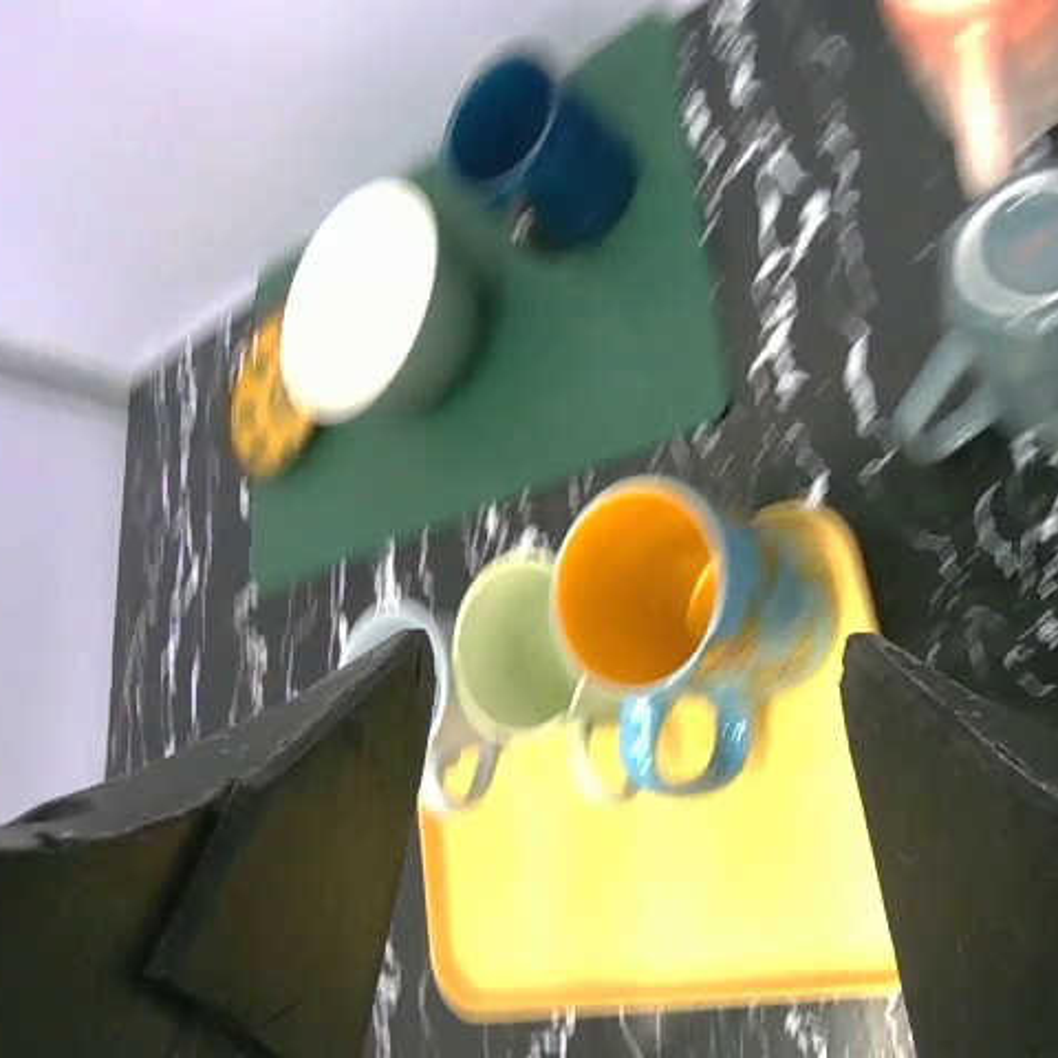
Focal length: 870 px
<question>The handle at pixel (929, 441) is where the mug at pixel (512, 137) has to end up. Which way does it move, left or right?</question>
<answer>right</answer>
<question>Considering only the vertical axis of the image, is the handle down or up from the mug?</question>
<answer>down</answer>
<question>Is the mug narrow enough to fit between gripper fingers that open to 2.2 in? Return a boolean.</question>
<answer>false</answer>
